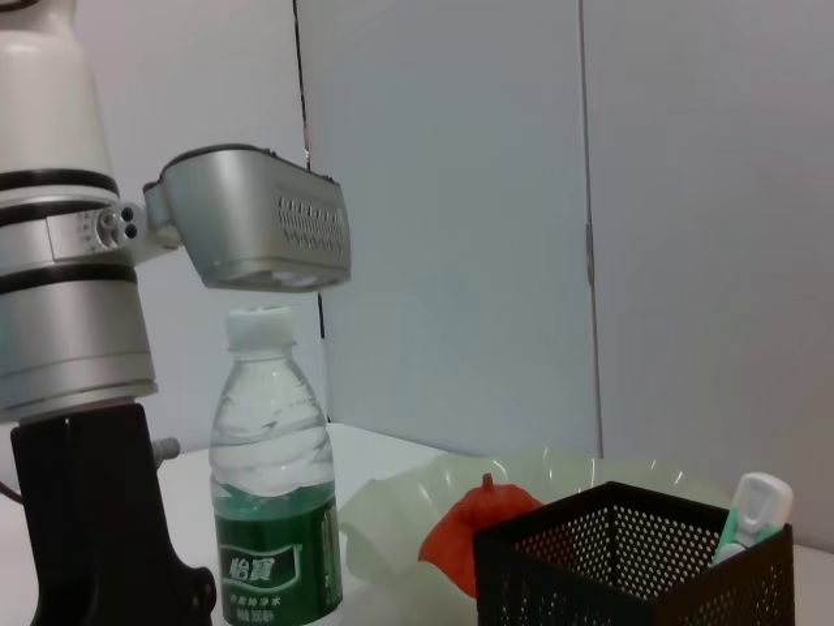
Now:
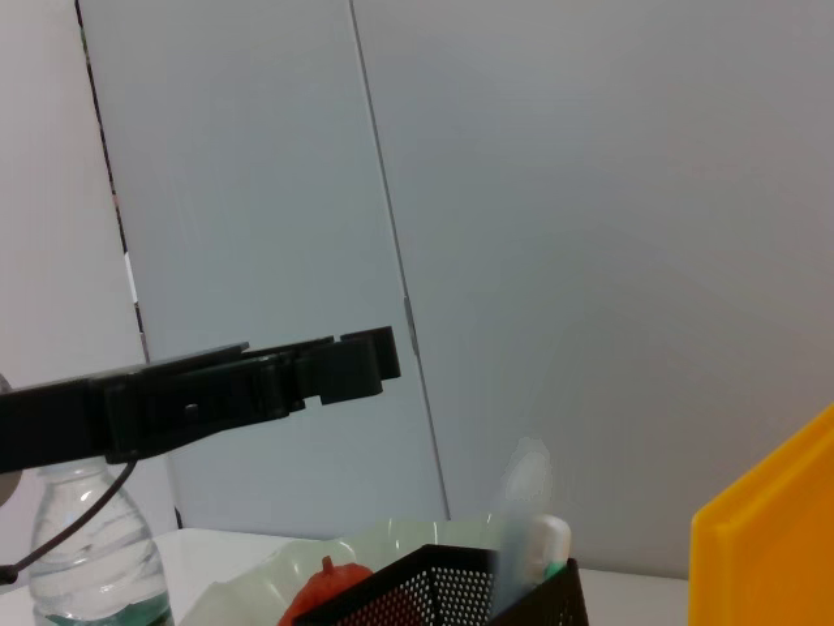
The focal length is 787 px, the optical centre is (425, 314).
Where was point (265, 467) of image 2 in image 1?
[417, 376]
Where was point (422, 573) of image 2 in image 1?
[604, 509]
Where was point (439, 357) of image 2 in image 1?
[616, 290]
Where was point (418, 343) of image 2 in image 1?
[595, 272]
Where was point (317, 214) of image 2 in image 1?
[503, 125]
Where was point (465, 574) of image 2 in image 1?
[652, 519]
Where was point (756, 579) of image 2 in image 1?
out of view
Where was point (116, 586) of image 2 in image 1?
[291, 466]
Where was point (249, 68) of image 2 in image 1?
out of view
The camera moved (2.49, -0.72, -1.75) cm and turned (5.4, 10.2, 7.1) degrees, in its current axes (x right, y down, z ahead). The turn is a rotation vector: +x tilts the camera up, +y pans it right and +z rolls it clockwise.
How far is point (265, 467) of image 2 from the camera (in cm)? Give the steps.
Same point in image 1: (417, 376)
Lens distortion: small
With the camera's turn undone = (417, 376) rotated by (-5.4, -10.2, -7.1) degrees = (287, 463)
Parallax in x = 287 - 265 = 22 px
Pixels from centre = 287 - 425 = -138 px
Depth = (focal length × move right - pixels from centre × move ahead) / parallax = (787 × 2.49 - (-138) × (-1.75)) / 22 = (1959.63 - 241.5) / 22 = 1718.13 / 22 = 78.1 cm
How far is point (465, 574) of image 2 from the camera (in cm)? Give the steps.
Same point in image 1: (652, 519)
Lens distortion: small
With the camera's turn undone = (652, 519) rotated by (-5.4, -10.2, -7.1) degrees = (538, 570)
Parallax in x = 538 - 465 = 73 px
Pixels from centre = 538 - 425 = 113 px
Depth = (focal length × move right - pixels from centre × move ahead) / parallax = (787 × 2.49 - 113 × (-1.75)) / 73 = (1959.63 - (-197.75)) / 73 = 2157.38 / 73 = 29.6 cm
